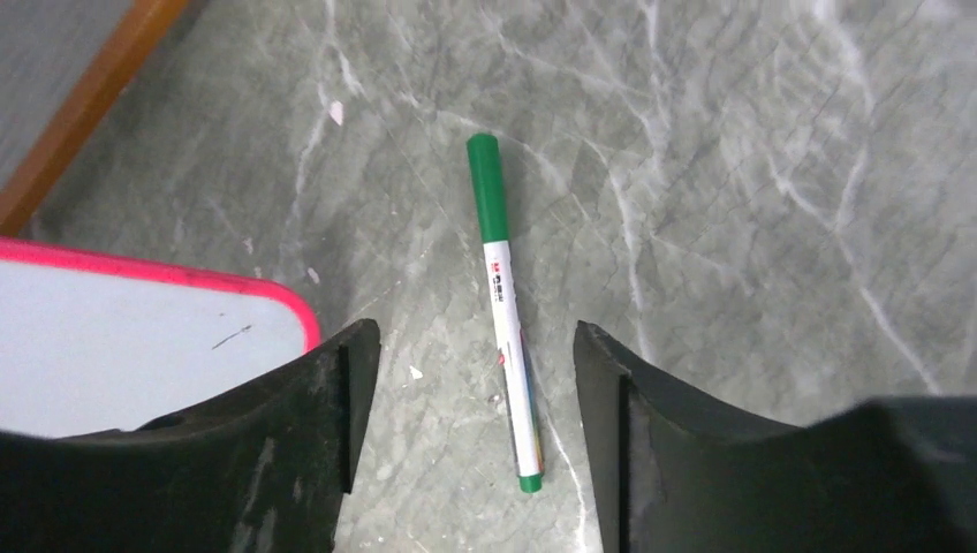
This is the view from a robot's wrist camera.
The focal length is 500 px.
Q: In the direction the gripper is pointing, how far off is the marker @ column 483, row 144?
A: About 3.3 inches along the axis.
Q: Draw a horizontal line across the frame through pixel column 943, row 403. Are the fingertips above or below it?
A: The fingertips appear above pixel column 943, row 403 in the frame.
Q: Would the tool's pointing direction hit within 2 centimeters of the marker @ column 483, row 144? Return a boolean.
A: true
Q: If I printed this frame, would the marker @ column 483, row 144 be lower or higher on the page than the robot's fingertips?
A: The marker @ column 483, row 144 is higher in the frame.
